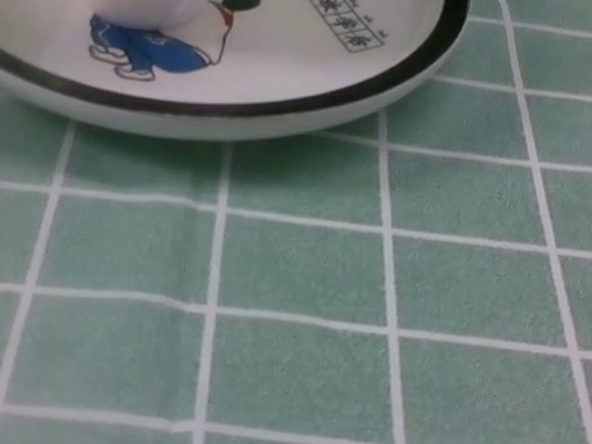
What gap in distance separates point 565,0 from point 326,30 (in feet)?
0.355

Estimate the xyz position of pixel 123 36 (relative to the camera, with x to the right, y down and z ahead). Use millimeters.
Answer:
(-57, -61, 382)

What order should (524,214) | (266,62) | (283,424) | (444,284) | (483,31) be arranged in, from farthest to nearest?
(483,31) → (266,62) → (524,214) → (444,284) → (283,424)

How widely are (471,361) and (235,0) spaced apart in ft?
0.547

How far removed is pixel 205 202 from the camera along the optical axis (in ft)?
1.107

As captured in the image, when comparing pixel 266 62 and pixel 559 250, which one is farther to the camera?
pixel 266 62

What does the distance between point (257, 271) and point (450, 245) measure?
59 millimetres

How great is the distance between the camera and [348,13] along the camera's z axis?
16.09 inches

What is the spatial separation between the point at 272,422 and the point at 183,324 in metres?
0.038

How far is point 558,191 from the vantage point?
1.197 feet

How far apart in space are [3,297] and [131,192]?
0.054 m

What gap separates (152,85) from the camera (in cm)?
36.5

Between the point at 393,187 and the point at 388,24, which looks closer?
the point at 393,187

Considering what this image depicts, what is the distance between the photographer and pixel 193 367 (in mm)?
290

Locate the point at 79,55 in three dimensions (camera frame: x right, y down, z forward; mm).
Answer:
(-69, -53, 372)

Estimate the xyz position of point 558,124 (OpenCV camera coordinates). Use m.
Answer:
(0.088, -0.032, 0.391)

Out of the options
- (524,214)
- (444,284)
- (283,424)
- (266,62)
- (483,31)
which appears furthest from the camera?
(483,31)

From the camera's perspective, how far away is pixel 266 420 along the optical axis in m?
0.281

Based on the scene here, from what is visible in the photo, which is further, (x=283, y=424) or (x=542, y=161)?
(x=542, y=161)

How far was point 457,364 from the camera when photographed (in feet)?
0.997

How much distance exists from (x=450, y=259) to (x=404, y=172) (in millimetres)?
39

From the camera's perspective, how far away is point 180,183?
0.342 metres

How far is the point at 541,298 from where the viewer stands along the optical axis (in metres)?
0.327
